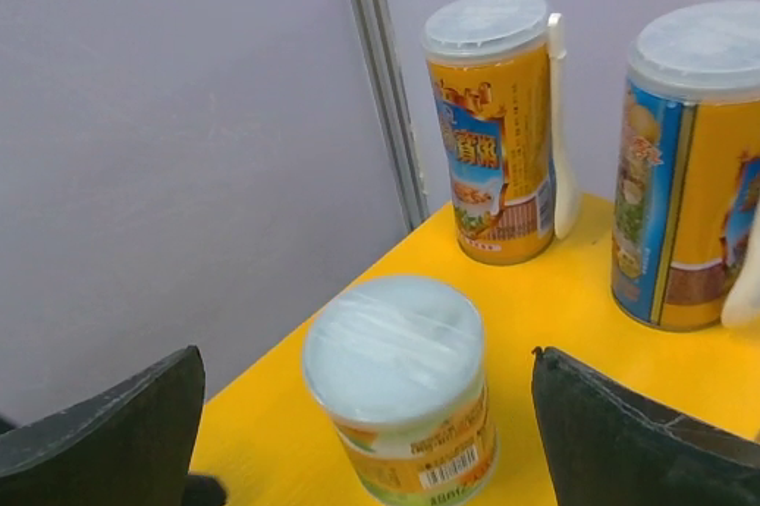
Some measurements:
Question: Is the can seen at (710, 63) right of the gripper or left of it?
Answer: Should be right.

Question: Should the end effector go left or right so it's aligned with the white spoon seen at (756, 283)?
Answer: Hmm, right.

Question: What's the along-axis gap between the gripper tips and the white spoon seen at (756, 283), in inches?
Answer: That'd be 3.4in.

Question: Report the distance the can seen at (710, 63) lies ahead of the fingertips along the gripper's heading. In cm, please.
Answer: Approximately 12.0cm.

